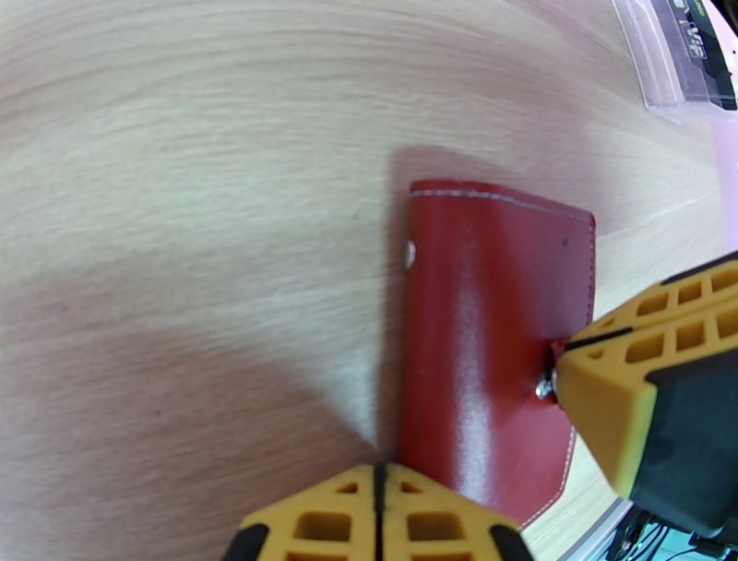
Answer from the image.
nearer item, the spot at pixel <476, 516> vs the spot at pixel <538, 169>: the spot at pixel <476, 516>
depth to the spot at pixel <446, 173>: 3.7 in
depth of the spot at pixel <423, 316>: 3.3 in
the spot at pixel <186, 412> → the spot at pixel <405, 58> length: 3.8 in
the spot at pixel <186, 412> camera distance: 2.7 in
